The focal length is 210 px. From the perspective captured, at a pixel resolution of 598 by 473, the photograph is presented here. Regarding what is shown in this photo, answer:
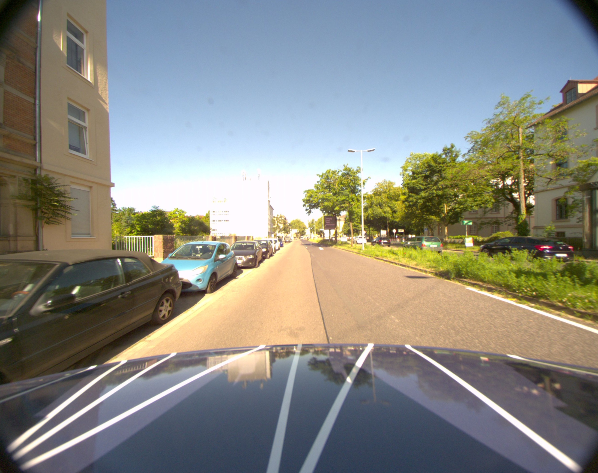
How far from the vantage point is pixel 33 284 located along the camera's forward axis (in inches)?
90.2

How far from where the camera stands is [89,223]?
10084 millimetres

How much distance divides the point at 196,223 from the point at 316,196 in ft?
65.7

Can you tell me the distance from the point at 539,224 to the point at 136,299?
3554 cm

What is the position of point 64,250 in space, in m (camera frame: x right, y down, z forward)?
(-10.03, 0.49, 8.92)

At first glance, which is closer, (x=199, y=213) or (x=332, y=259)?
(x=332, y=259)

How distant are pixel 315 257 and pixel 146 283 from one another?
13.6 meters

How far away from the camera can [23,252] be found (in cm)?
765

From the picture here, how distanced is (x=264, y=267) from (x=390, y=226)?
191ft

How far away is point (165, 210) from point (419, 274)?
35.8 meters

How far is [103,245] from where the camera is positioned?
419 inches

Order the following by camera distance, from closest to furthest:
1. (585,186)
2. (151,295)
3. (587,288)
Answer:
1. (151,295)
2. (587,288)
3. (585,186)

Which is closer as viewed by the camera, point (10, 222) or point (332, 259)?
point (10, 222)

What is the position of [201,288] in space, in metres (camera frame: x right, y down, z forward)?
(-2.67, 1.35, 5.71)

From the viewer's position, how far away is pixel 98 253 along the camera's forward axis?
34.1ft

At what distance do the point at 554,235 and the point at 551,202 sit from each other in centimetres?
349

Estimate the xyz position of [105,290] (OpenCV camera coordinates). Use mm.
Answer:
(-2699, 710, 2915)

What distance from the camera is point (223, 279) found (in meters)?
7.13

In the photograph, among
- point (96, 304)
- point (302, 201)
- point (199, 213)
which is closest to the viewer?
point (96, 304)

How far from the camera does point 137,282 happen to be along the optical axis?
11.4ft

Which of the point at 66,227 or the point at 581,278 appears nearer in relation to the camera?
the point at 581,278

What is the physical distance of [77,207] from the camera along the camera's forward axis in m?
9.62

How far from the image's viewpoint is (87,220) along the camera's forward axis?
32.8ft
